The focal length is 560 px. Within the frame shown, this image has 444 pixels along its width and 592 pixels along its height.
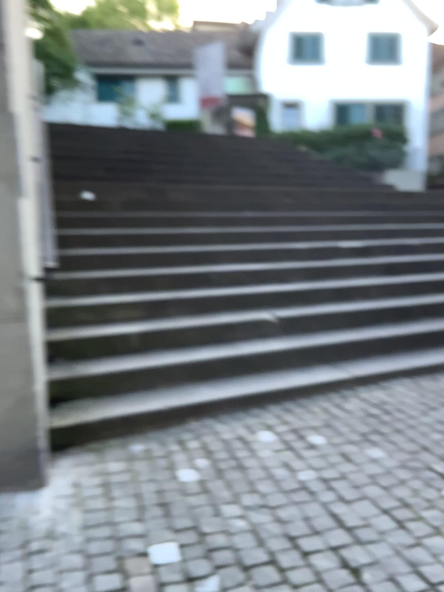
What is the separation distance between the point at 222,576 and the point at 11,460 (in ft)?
3.63

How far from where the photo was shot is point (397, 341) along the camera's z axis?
4.37 m

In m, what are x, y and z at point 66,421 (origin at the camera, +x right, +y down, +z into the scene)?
(-0.83, 0.67, 3.00)

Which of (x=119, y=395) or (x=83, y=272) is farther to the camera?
(x=83, y=272)

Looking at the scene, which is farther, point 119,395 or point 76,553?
point 119,395

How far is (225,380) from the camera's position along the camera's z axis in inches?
139

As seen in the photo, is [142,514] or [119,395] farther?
[119,395]

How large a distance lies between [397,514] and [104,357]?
1.98 m

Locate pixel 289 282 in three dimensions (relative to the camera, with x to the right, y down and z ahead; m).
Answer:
(0.60, -0.12, 4.91)

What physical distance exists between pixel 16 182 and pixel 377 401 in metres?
2.45

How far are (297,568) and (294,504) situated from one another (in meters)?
0.41

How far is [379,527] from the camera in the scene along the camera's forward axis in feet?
7.28

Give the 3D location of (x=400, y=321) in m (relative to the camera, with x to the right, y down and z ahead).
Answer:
(1.49, 0.21, 4.66)

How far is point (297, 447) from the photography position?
9.50ft

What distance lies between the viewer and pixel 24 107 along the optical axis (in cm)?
238

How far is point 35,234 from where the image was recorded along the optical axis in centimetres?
246

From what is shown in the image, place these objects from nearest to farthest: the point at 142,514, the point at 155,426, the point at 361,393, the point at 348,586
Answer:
the point at 348,586 → the point at 142,514 → the point at 155,426 → the point at 361,393

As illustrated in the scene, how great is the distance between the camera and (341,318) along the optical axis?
454 centimetres

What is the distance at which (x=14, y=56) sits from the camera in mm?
2312

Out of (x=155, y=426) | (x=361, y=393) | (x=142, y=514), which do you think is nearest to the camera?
(x=142, y=514)

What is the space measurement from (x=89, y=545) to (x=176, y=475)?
586 mm

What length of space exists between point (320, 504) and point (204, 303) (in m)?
2.17

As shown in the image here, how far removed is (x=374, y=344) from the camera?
429cm
